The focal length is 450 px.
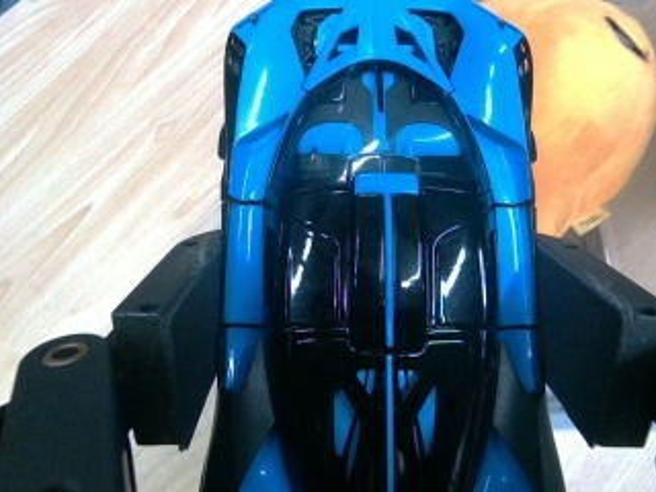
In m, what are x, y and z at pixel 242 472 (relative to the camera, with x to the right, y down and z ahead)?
(-0.014, 0.039, 0.075)

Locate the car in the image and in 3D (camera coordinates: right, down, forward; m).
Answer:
(380, 255), at (0.009, 0.002, 0.080)

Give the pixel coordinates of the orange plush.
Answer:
(597, 113)

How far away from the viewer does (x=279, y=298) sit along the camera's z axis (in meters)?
0.083

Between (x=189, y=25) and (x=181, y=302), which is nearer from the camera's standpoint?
(x=181, y=302)

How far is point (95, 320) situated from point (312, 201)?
256 millimetres

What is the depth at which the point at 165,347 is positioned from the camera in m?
0.068

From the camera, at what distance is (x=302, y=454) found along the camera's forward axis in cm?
7.9

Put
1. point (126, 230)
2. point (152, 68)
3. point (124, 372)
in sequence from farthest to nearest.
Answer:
point (152, 68) → point (126, 230) → point (124, 372)

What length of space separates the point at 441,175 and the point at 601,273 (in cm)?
3.4

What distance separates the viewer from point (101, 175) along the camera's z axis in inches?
12.52

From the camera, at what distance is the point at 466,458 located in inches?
3.02

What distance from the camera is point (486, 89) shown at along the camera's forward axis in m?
0.090

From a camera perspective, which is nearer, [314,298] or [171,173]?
[314,298]

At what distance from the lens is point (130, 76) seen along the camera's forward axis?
34.2 cm

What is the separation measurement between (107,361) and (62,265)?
278 mm

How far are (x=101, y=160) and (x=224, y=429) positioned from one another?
0.298 metres

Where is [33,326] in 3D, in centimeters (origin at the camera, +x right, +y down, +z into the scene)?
(-19.1, 5.3, 28.9)

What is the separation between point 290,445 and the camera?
78 mm
